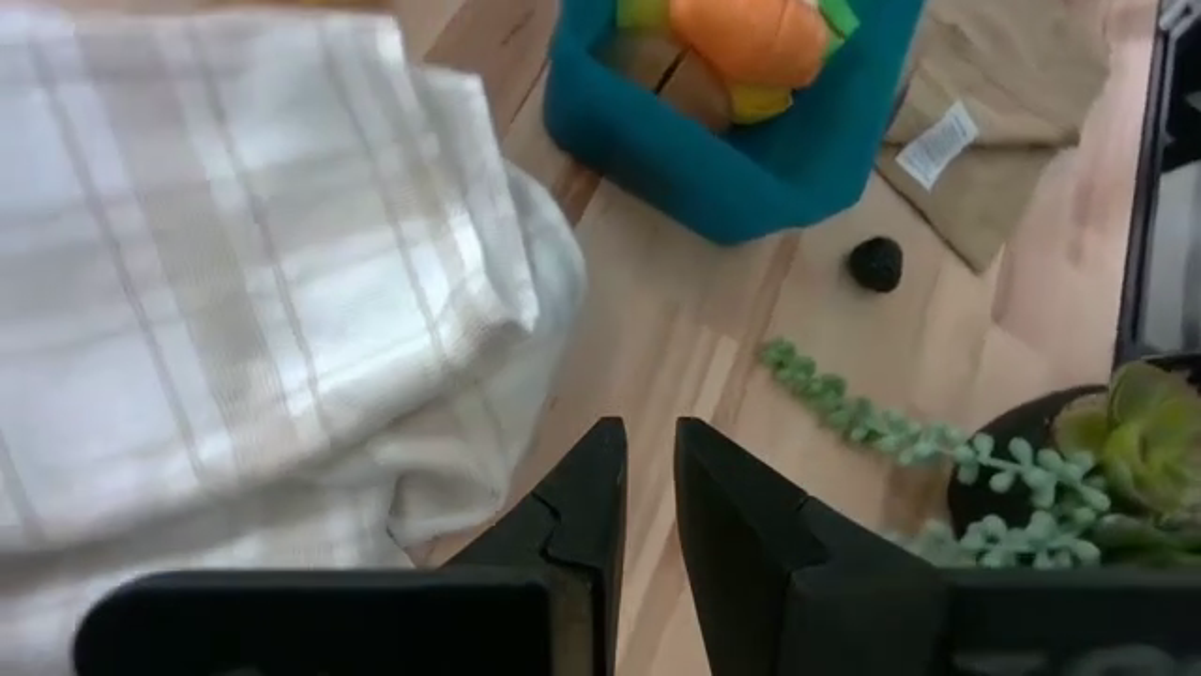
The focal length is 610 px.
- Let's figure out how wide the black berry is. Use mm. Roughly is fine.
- Roughly 25 mm.
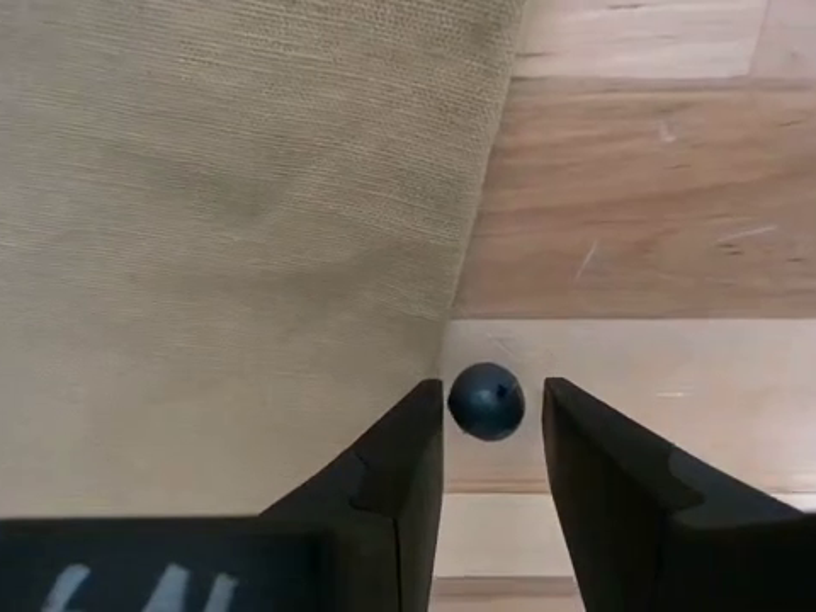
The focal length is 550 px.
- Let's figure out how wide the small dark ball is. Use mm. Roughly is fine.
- Roughly 15 mm.
